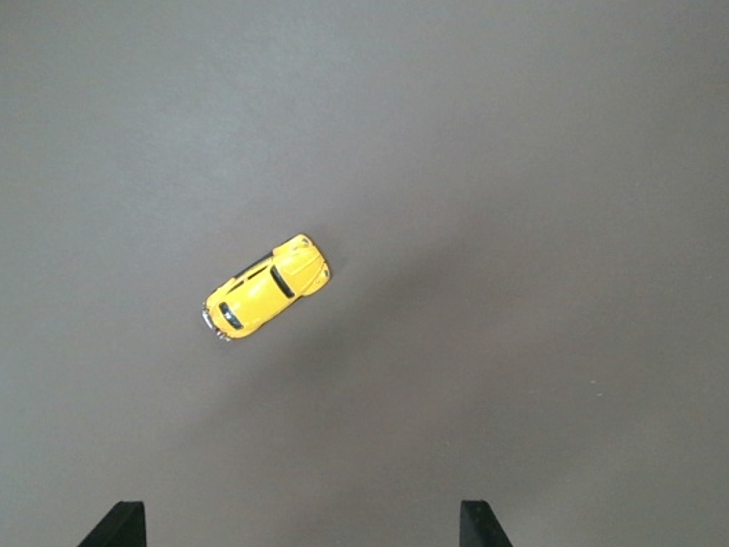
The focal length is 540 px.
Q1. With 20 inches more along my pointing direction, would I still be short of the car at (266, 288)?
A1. no

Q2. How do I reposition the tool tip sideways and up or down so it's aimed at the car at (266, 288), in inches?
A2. left by 1.8 inches, then up by 2.2 inches

